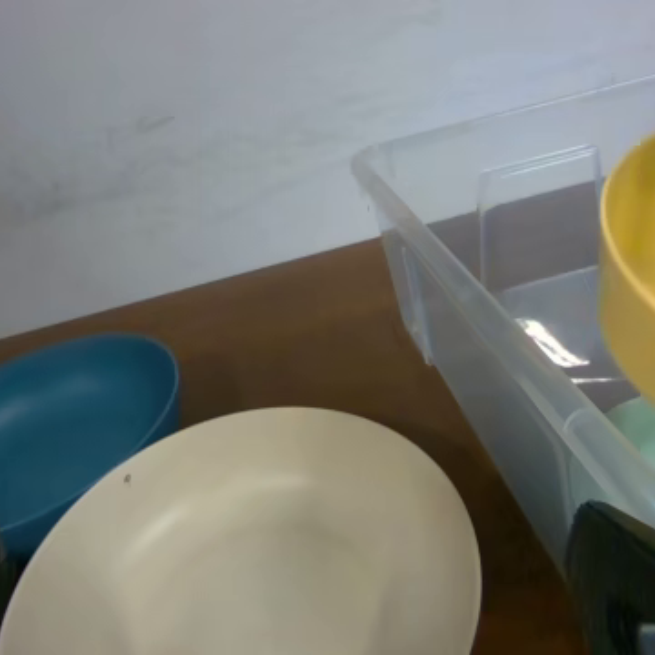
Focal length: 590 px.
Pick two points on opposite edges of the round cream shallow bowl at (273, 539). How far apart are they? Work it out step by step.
Actual span ≈ 19.5 cm
Opposite edges: (51, 531), (472, 531)
Span in the image = 472 − 51 = 421 px
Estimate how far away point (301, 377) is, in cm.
44.1
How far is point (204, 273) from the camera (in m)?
0.618
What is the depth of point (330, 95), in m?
0.553
